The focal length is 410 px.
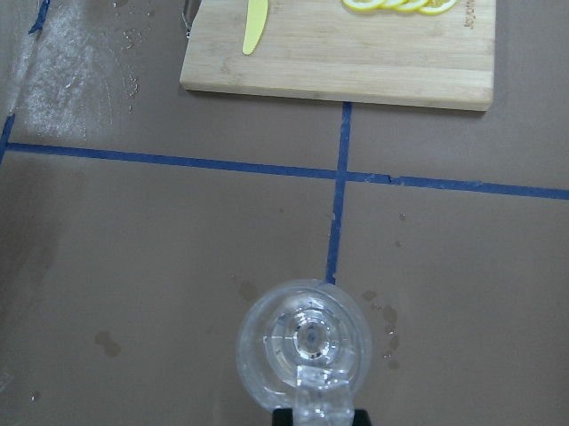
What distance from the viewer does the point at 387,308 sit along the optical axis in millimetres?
387

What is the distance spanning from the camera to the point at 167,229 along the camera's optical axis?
43.3 centimetres

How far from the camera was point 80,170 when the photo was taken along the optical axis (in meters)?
0.464

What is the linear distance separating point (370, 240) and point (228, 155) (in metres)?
0.175

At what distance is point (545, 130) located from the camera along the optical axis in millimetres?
409

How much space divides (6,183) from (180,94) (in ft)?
0.735

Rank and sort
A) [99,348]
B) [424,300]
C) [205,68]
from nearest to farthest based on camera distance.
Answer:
[424,300] → [99,348] → [205,68]

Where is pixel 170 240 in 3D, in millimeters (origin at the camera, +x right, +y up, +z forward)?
(-121, -31, 430)

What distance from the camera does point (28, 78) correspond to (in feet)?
1.656

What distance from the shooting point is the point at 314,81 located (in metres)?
0.436

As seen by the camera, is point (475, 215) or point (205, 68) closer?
point (475, 215)

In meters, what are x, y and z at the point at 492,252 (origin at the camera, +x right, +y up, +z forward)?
(0.195, -0.039, 0.387)

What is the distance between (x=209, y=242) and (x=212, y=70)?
0.191 m

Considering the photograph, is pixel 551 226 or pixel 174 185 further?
pixel 174 185

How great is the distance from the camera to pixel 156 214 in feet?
1.441

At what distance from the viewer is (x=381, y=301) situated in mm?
389

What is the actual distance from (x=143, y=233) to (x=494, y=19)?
432 mm

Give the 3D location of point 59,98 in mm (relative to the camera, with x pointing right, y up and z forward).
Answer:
(-271, 135, 491)

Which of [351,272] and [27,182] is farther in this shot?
[27,182]

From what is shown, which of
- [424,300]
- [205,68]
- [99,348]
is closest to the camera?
[424,300]

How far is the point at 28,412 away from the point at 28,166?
0.866 ft

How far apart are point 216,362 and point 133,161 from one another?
23.4cm

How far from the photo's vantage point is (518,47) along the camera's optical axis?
43.4 cm
